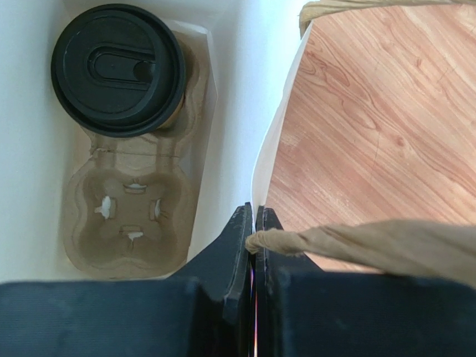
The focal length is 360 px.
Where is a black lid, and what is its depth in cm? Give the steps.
Position in the image: (118, 66)
Edges: (51, 70), (185, 70)
Size in the image = 185 - 51 = 134 px
Physical size: about 9.3 cm
Distance from the camera = focal length * physical size / size in the image = 360 * 9.3 / 134 = 25.0 cm
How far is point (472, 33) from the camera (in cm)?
37.1
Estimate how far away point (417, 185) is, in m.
0.378
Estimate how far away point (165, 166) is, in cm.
32.0
